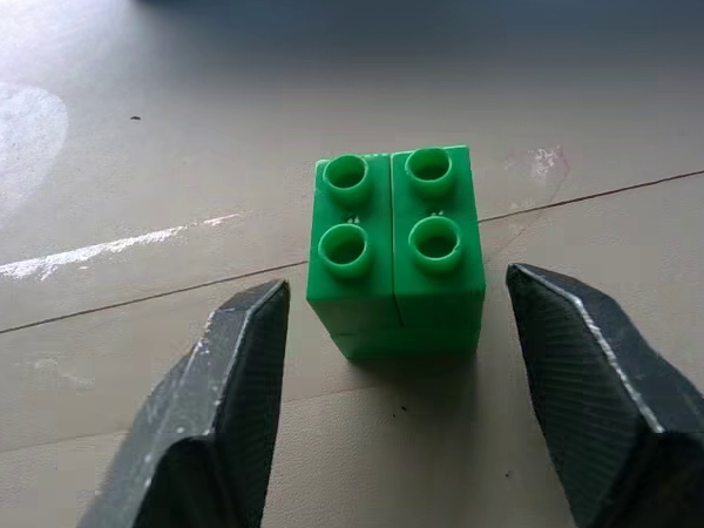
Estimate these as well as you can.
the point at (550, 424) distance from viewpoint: 8.2 centimeters
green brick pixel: (398, 250)
